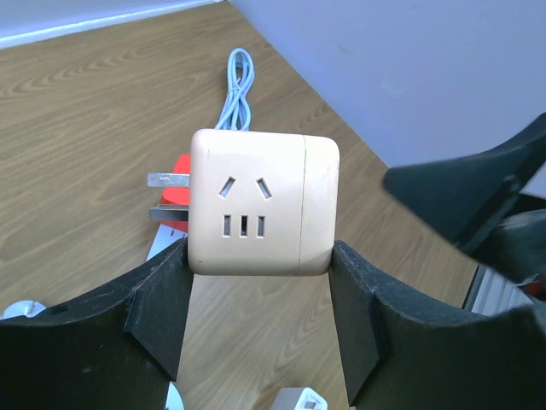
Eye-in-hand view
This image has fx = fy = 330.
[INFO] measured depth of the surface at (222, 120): 48 cm
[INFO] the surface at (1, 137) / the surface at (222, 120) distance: 26 cm
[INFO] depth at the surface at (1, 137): 36 cm
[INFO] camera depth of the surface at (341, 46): 60 cm
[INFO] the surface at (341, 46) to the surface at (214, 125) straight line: 29 cm
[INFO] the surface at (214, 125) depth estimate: 50 cm
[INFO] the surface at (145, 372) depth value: 9 cm
